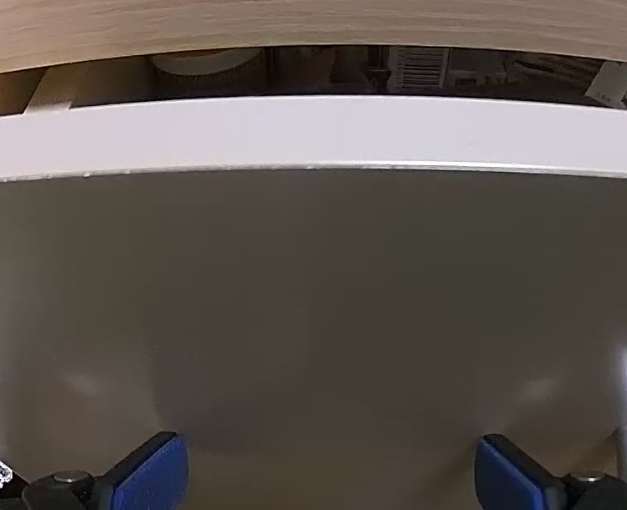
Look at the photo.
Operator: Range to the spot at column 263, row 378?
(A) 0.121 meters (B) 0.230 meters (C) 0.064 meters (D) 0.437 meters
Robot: (A)
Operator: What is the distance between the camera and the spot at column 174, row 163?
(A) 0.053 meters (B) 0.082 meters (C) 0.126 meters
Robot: (B)
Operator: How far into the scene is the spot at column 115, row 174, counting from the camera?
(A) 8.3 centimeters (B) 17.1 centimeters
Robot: (A)
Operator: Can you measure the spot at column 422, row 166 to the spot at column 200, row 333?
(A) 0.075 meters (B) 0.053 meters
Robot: (B)
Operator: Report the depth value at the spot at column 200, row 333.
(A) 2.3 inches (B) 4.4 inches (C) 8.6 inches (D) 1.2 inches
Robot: (B)
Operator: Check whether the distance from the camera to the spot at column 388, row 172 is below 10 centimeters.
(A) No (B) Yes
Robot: (B)
